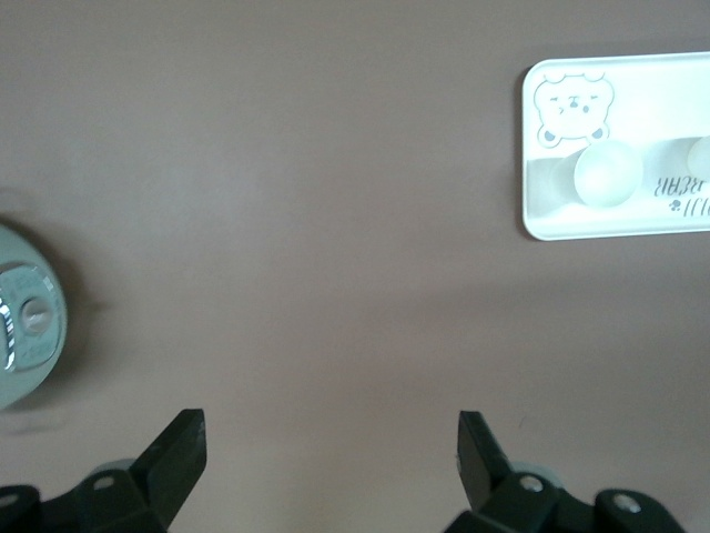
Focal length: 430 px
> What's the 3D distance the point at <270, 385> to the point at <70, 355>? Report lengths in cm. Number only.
26.7
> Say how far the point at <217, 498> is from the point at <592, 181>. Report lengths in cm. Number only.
65.2
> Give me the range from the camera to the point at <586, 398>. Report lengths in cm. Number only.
59.6
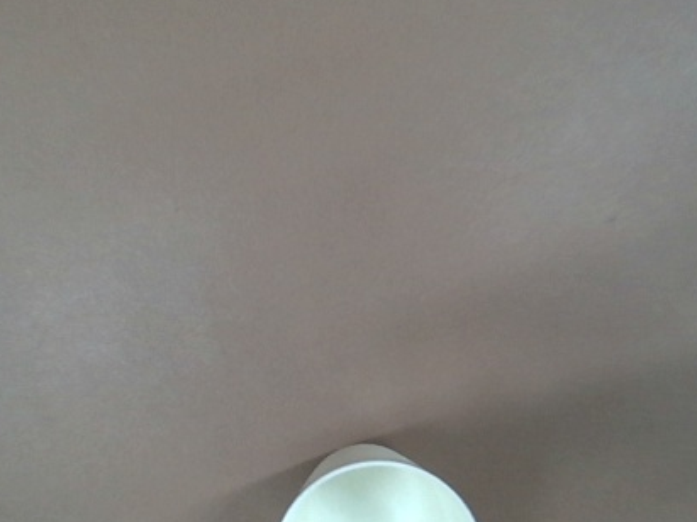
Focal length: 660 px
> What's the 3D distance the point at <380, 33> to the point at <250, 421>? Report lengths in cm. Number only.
19.8
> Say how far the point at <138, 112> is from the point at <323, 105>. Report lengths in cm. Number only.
8.8
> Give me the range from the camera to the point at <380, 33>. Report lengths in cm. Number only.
32.7
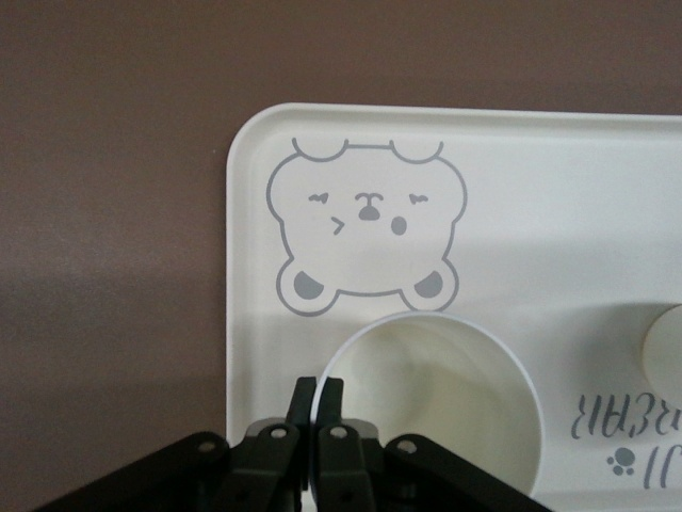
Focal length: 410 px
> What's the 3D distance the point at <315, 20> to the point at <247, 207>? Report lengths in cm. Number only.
10.5
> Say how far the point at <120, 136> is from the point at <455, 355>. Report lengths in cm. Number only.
19.7
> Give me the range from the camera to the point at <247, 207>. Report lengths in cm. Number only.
20.7
